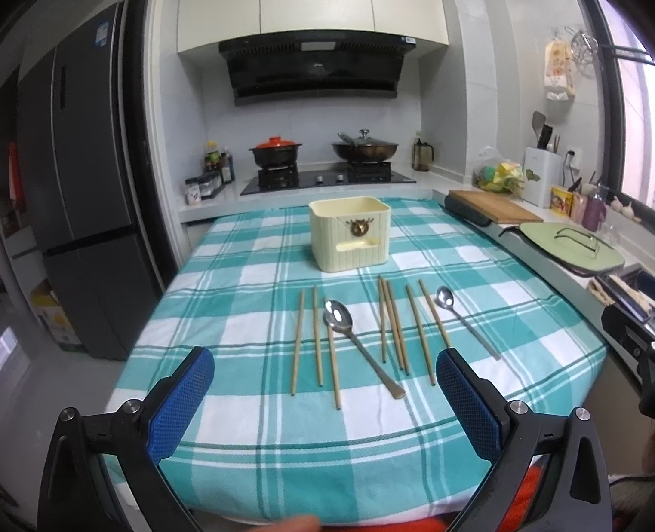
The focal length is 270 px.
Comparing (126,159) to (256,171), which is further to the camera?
(256,171)

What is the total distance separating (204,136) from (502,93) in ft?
5.002

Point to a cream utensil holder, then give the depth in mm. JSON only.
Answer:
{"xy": [349, 235], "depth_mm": 528}

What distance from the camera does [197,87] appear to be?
1.042 meters

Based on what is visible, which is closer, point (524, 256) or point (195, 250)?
point (524, 256)

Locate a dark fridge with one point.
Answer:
(81, 196)

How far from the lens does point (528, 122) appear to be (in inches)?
31.00

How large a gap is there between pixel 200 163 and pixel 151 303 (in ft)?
2.341

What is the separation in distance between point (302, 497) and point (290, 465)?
0.040 metres

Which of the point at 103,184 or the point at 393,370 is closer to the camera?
the point at 393,370

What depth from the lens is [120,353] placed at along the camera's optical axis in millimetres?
1136

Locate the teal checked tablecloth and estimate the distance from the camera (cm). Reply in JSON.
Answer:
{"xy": [248, 299], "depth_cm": 48.3}

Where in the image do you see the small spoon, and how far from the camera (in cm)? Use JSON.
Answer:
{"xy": [463, 321], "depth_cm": 39.7}

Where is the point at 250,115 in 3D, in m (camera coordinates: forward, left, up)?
(1.259, 0.418, 0.835)

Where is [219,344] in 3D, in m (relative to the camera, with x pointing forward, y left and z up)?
(0.379, 0.169, -0.123)

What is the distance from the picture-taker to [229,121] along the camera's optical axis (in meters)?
1.253

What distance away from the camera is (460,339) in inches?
14.35

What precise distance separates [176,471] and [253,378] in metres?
0.167

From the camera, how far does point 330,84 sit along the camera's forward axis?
1.144 metres

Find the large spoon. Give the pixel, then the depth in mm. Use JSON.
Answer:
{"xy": [352, 334], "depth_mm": 391}

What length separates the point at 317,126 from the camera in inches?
52.83

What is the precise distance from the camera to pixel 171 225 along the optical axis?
87.0 centimetres
